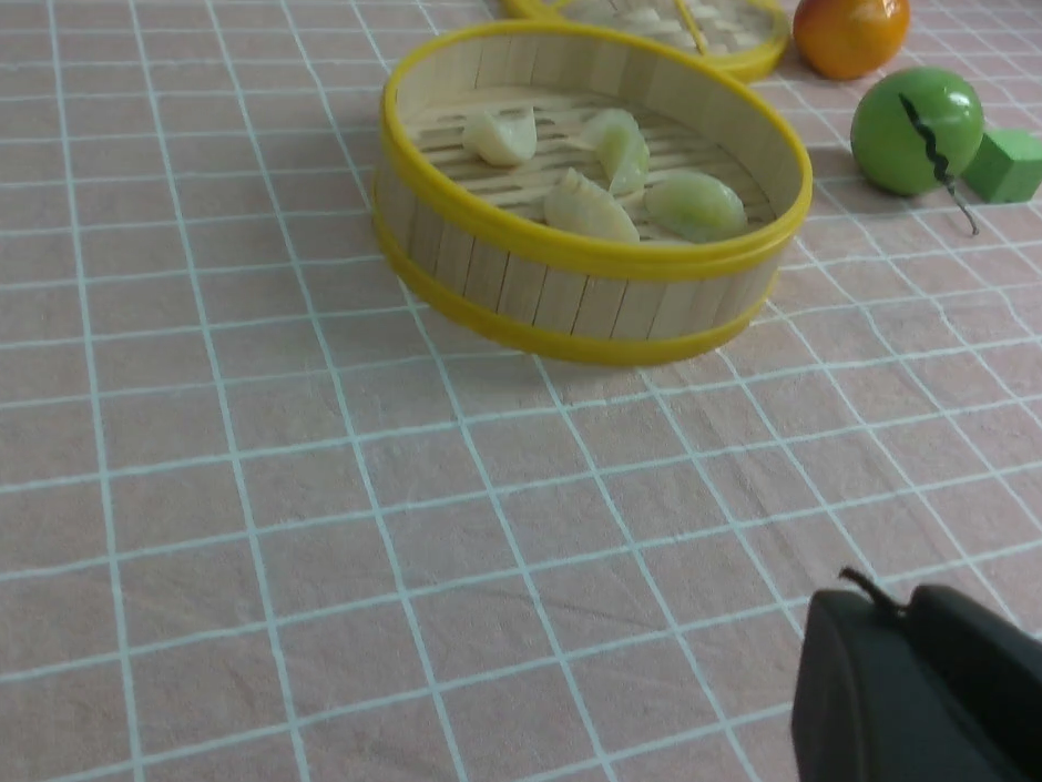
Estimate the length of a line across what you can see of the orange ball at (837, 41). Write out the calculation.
Physical size: about 7.9 cm
Opposite edges: (795, 41), (905, 41)
Apparent size = 905 - 795 = 110 px
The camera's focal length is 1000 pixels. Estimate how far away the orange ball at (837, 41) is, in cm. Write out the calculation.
Depth = focal length * physical size / apparent size = 1000 * 7.9 / 110 = 71.8 cm
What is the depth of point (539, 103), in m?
0.596
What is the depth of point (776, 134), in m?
0.547
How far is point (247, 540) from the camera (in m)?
0.378
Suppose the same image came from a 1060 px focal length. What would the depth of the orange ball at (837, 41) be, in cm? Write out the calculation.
Depth = focal length * physical size / apparent size = 1060 * 7.9 / 110 = 76.1 cm
